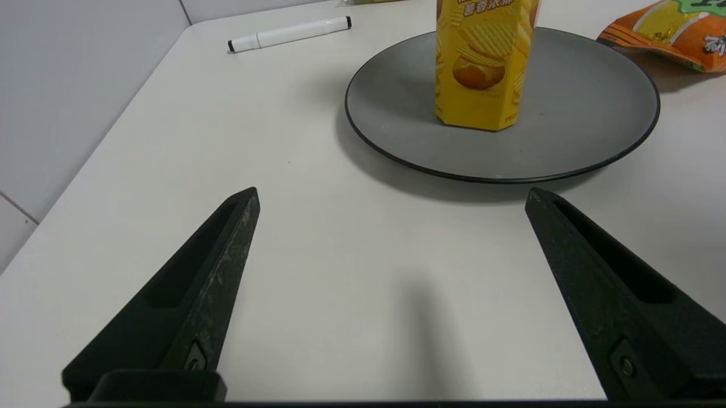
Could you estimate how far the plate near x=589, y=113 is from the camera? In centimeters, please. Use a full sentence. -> In this image, the depth of the plate near x=589, y=113 is roughly 26.5 cm.
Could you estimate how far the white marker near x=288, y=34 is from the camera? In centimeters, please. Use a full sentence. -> In this image, the depth of the white marker near x=288, y=34 is roughly 45.1 cm.
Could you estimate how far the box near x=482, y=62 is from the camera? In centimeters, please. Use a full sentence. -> In this image, the depth of the box near x=482, y=62 is roughly 23.1 cm.
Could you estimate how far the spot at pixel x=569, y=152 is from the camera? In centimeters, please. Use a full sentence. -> In this image, the depth of the spot at pixel x=569, y=152 is roughly 24.0 cm.
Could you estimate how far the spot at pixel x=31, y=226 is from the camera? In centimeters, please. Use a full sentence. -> In this image, the depth of the spot at pixel x=31, y=226 is roughly 27.9 cm.
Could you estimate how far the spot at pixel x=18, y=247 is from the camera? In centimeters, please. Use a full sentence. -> In this image, the depth of the spot at pixel x=18, y=247 is roughly 26.8 cm.
